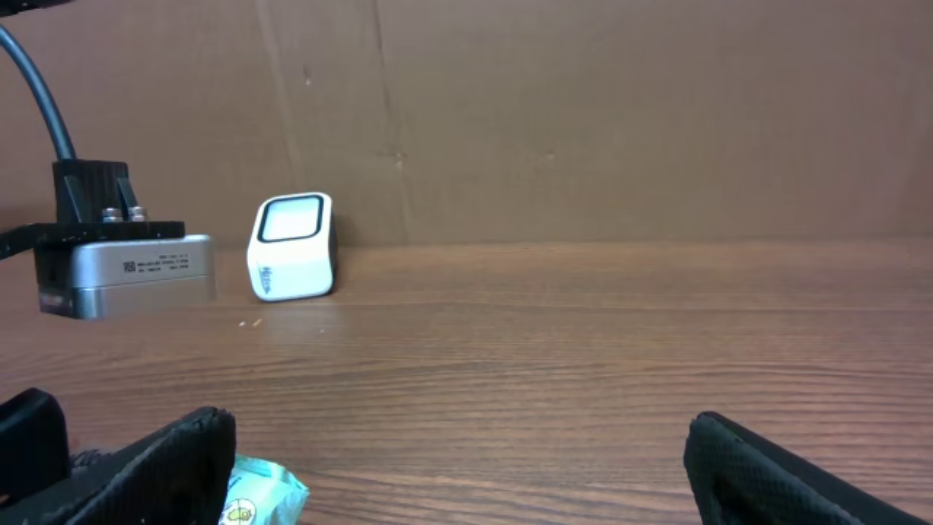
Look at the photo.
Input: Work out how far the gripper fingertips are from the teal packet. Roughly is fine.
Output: Looks like 12 cm.
